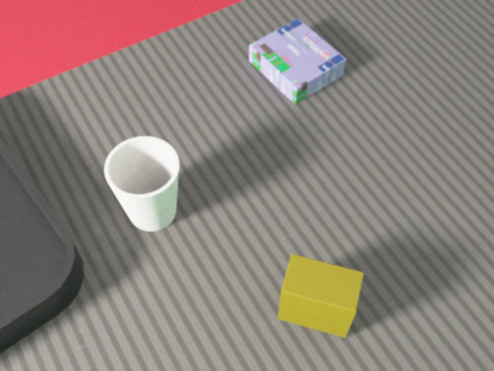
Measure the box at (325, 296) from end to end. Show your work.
Actual size ≈ 6.4 cm
Edge pixels: (282, 286), (357, 305)
Apparent size = sqrt((357 - 282)^2 + (305 - 286)^2) = 77 px
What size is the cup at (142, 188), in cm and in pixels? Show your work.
Actual size ≈ 9.5 cm
Edge pixels: (142, 137), (142, 229)
Apparent size = 229 - 137 = 92 px
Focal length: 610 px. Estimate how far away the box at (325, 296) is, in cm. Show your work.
Distance = focal length * actual size / apparent size = 610 * 6.4 / 77 = 50.7 cm
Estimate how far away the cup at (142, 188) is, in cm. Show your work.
Distance = focal length * actual size / apparent size = 610 * 9.5 / 92 = 63.0 cm
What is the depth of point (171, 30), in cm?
78.3
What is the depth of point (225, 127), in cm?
69.9
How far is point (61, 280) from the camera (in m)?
0.553
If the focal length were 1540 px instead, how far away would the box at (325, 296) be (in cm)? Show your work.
Distance = focal length * actual size / apparent size = 1540 * 6.4 / 77 = 128.0 cm
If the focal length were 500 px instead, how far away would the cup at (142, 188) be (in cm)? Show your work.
Distance = focal length * actual size / apparent size = 500 * 9.5 / 92 = 51.6 cm
